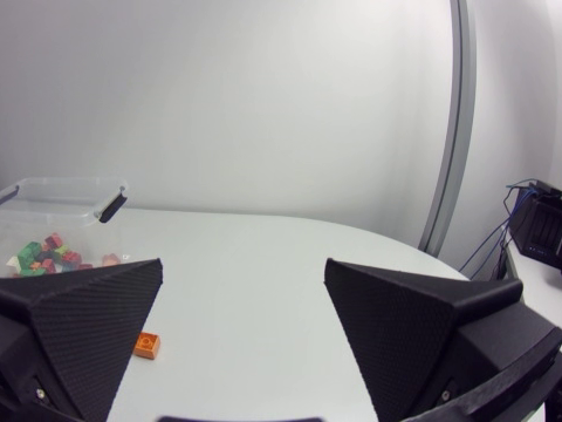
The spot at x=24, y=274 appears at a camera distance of 30 centimetres.
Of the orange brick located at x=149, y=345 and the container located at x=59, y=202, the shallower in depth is the orange brick.
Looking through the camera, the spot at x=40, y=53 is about 47 centimetres away.
